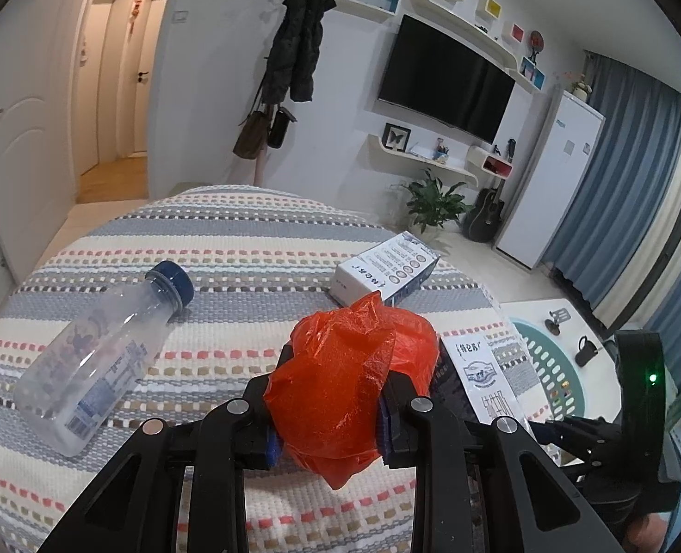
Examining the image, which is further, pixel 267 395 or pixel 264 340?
pixel 264 340

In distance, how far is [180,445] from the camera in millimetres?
59

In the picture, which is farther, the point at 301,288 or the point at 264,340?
the point at 301,288

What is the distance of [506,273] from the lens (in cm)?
212.7

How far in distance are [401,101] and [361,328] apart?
72.62 inches

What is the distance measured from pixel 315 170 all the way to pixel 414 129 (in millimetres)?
743

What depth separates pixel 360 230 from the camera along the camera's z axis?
38.4 cm

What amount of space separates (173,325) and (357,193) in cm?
187.6

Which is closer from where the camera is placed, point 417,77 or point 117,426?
point 117,426

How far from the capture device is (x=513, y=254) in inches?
91.68

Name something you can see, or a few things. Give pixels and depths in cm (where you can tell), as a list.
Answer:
- crumpled red plastic bag (355, 369): 8.6 cm
- woven striped cloth (238, 253): 28.1 cm
- teal perforated basket (544, 369): 45.3 cm
- empty clear bottle (99, 354)
- potted plant (432, 203): 179.0 cm

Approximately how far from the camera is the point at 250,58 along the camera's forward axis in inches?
45.43

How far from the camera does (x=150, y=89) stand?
41.71 inches

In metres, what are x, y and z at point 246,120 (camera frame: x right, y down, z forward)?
(-0.451, -0.764, 1.189)

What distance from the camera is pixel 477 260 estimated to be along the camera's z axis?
2.150 meters

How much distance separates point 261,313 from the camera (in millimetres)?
231

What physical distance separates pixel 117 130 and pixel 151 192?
1.546 metres

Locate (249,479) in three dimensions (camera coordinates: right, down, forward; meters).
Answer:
(-0.053, 0.120, 0.130)
